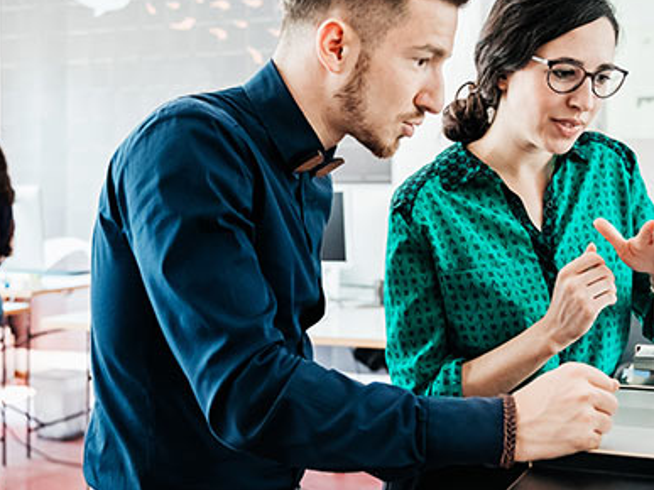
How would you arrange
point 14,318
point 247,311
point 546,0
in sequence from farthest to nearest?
1. point 14,318
2. point 546,0
3. point 247,311

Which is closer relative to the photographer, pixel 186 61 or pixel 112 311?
pixel 112 311

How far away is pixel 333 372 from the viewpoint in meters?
1.04

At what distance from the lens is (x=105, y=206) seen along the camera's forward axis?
3.72 ft

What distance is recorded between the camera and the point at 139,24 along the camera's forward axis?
7.33 m

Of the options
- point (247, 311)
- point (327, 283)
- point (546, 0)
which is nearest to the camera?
point (247, 311)

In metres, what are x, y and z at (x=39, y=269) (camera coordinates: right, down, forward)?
(-1.60, 0.14, 5.83)

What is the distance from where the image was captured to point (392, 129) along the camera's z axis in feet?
3.74

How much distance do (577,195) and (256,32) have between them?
543cm

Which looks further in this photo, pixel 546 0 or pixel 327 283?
pixel 327 283

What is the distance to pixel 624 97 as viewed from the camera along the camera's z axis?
34.8ft

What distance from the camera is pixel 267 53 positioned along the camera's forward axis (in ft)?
22.7

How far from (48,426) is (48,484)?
92cm

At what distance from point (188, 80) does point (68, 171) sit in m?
1.18

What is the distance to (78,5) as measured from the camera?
7.56 m

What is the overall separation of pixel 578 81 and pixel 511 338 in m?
0.40

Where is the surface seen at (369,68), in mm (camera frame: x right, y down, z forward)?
(45, -190, 1122)

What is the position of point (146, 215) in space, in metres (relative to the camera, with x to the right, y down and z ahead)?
(-0.18, -0.03, 1.02)

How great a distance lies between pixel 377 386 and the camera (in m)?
1.03

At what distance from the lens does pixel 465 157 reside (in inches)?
64.4

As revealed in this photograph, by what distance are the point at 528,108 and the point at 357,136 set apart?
0.51 meters

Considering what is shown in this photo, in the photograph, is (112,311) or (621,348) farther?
(621,348)

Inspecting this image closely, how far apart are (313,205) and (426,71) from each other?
215 millimetres
